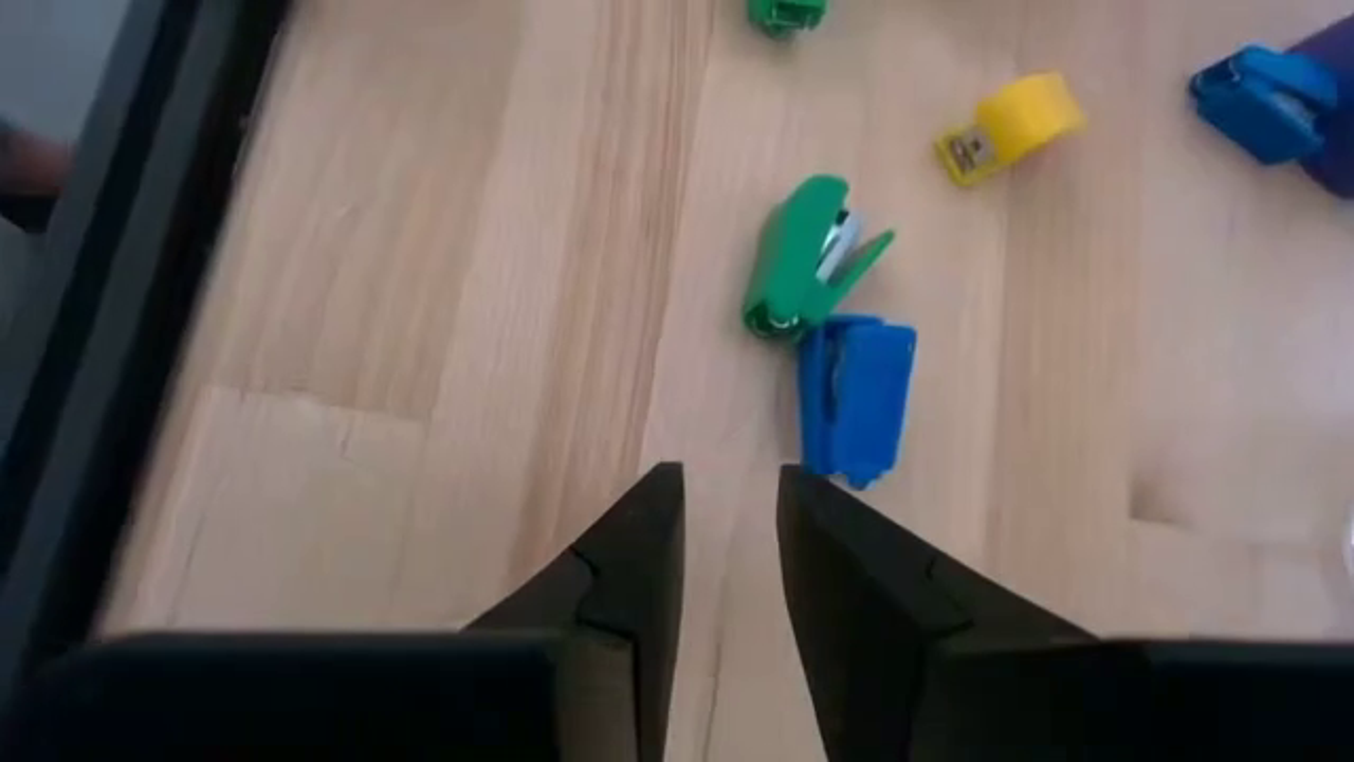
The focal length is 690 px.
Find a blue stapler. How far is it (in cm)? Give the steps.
Pixel: (857, 350)
Endpoints: (836, 472), (862, 315)
Span in pixels = sqrt((862 - 836)^2 + (472 - 315)^2) = 159 px
Physical span ≈ 3.6 cm
Depth = focal length * physical span / span in pixels = 690 * 3.6 / 159 = 15.6 cm
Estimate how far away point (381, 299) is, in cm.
15.0
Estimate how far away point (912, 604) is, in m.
0.063
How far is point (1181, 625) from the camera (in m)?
0.190
